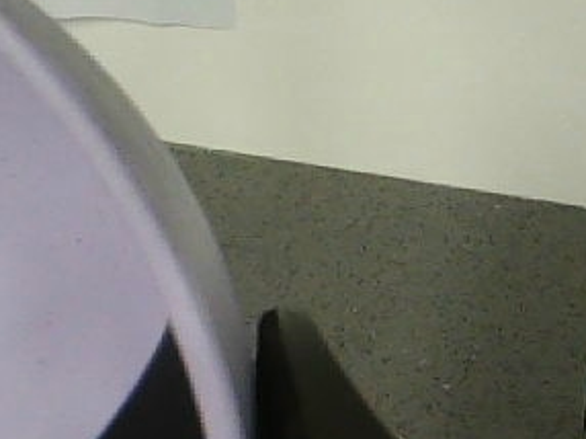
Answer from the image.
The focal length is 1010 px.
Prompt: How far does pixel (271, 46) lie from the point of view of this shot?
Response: 636 mm

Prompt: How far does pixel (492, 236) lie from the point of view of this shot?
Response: 647 mm

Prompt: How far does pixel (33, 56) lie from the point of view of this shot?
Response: 91 mm

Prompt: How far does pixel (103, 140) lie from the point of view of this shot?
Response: 91 mm

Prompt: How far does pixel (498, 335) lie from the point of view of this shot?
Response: 598 mm

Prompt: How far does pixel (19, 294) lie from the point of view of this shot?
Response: 147 mm

